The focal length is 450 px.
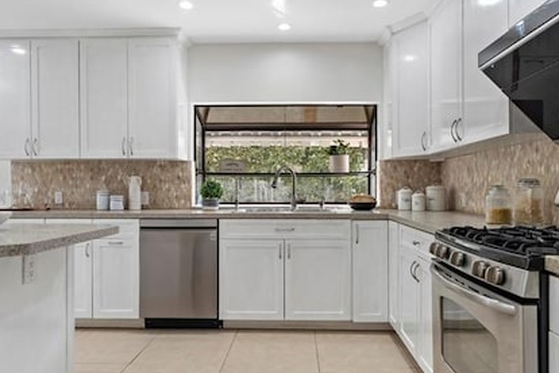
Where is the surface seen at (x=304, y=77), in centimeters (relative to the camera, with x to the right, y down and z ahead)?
(23, -101, 420)

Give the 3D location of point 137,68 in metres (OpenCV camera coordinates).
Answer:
(-1.22, -1.01, 3.89)

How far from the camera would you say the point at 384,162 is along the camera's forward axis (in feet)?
13.7

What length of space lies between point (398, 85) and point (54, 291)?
2.90 meters

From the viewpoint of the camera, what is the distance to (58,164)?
4.29m

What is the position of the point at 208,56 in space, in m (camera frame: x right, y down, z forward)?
(-0.66, -1.21, 4.22)

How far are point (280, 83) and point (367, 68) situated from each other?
0.82 meters

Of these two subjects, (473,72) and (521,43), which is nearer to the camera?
(521,43)

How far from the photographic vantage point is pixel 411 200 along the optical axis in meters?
3.84

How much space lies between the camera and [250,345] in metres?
3.21

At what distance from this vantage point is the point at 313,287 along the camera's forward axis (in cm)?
354

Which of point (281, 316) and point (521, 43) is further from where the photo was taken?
point (281, 316)

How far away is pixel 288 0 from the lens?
10.6 feet

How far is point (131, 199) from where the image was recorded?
4050 millimetres

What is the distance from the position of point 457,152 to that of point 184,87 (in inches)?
94.5

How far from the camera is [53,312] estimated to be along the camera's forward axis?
2.19 metres

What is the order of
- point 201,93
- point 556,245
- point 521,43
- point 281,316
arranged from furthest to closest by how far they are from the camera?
point 201,93 > point 281,316 > point 521,43 > point 556,245

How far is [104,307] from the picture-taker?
3.61 meters

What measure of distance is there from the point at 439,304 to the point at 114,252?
2605 mm

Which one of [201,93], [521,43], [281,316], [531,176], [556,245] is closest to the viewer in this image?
[556,245]

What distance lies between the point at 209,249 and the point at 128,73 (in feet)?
5.47

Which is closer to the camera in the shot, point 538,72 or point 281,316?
point 538,72

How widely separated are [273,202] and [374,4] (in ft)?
6.52
